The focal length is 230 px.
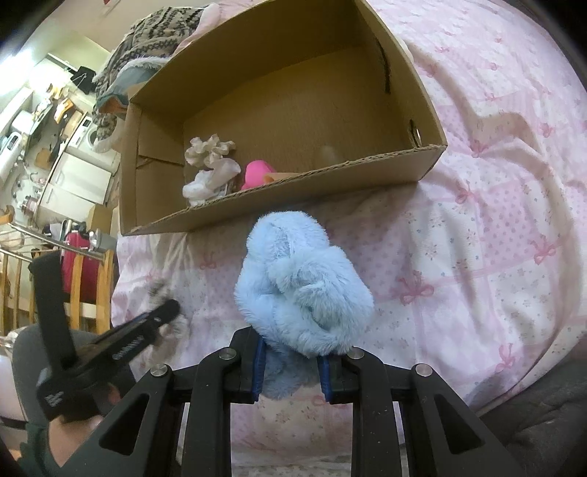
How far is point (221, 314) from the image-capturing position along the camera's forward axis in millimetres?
216

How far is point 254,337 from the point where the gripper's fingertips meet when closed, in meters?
0.042

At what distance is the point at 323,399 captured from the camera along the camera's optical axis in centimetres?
13.4

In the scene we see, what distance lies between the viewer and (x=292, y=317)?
0.084 meters

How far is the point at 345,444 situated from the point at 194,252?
25.0cm

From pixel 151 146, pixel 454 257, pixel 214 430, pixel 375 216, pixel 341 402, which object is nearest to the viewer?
pixel 214 430

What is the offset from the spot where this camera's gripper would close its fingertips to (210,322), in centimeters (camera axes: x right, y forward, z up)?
(-8.7, 9.0, -3.5)

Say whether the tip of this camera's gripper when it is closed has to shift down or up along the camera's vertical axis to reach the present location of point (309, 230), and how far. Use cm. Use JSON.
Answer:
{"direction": "up", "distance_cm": 4.7}

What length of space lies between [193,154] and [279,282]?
218 millimetres

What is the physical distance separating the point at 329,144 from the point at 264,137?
75 millimetres

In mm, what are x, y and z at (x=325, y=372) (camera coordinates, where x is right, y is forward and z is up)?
(12, 74, -43)

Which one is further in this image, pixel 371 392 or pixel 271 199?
pixel 271 199

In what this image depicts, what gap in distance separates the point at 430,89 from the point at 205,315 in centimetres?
37.2

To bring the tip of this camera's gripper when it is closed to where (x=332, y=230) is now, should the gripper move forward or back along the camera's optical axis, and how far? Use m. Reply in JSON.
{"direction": "forward", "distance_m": 0.055}

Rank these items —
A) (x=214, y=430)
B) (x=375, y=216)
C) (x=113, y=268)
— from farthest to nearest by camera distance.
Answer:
(x=113, y=268)
(x=375, y=216)
(x=214, y=430)

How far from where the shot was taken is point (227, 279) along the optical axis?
223 millimetres

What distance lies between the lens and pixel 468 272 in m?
0.122

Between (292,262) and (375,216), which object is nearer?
(292,262)

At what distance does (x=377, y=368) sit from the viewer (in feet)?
0.229

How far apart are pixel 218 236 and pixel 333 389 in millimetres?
209

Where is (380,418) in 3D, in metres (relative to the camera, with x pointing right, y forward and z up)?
(0.025, 0.047, -0.046)

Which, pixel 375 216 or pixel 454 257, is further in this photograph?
pixel 375 216

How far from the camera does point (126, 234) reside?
0.630 feet

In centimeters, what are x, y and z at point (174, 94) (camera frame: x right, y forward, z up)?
(-15.1, 20.8, 20.6)

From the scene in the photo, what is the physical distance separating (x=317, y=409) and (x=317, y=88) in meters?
0.295

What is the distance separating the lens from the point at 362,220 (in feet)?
0.574

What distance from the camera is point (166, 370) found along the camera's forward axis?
2.60 inches
